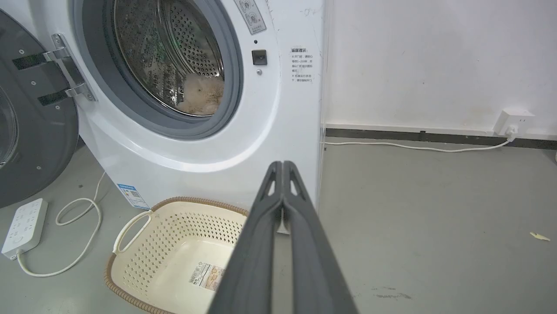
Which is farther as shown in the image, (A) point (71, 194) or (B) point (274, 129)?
(A) point (71, 194)

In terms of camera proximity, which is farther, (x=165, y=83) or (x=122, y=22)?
(x=165, y=83)

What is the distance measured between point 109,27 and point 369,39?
2.390 ft

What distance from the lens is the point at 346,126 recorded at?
0.917 meters

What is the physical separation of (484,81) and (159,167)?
3.444 feet

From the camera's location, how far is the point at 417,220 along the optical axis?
634 mm

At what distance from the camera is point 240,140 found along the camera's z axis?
18.01 inches

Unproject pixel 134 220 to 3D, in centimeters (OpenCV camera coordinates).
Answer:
(-34.5, 11.7, 51.1)

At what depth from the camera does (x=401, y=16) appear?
649mm

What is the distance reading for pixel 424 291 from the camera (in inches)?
19.57

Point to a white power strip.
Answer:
(24, 227)

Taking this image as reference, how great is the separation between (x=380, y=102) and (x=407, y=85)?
0.100m

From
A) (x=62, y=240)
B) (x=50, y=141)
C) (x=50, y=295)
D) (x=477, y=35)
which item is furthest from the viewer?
(x=62, y=240)

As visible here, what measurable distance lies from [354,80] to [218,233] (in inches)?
28.07

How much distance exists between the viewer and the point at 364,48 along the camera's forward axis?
2.390ft

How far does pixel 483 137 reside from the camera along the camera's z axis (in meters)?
0.788

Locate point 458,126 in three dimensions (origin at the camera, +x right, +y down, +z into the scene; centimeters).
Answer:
(68.0, -16.9, 79.4)

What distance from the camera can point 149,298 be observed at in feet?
1.702
